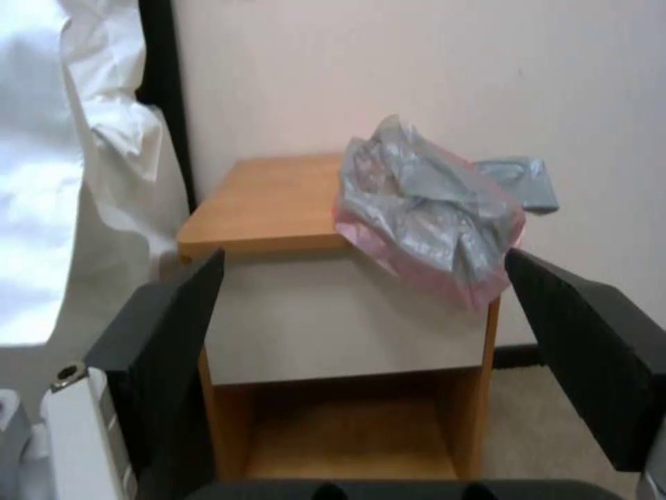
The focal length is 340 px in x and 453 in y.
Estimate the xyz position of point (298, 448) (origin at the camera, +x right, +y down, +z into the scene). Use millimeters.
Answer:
(-64, 274, 627)

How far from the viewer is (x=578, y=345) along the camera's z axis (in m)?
0.086

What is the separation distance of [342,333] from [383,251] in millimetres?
121

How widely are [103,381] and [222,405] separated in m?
0.455

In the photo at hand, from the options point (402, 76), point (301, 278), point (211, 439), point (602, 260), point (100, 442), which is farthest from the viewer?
point (602, 260)

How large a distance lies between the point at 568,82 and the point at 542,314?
0.734 metres

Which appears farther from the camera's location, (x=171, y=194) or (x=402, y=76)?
(x=402, y=76)

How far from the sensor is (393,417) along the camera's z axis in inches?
26.57

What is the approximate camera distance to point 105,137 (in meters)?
0.397

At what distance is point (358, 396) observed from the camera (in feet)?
2.365

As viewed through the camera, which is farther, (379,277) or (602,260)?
(602,260)

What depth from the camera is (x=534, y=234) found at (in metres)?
0.753

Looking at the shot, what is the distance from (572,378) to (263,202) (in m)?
0.412

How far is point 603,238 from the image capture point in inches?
29.93

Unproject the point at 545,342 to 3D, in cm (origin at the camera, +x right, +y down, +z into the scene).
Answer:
(6.2, 2.0, 9.8)

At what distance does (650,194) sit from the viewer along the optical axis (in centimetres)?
73.2

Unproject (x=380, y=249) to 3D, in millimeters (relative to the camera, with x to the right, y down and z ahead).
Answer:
(48, -1, 346)

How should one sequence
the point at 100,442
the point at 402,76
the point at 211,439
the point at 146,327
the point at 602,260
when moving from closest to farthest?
the point at 100,442
the point at 146,327
the point at 211,439
the point at 402,76
the point at 602,260

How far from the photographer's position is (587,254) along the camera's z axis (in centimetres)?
77.1

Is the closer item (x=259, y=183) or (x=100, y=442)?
(x=100, y=442)

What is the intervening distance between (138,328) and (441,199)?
33.3cm

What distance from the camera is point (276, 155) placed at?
67.9cm

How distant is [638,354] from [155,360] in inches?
4.26
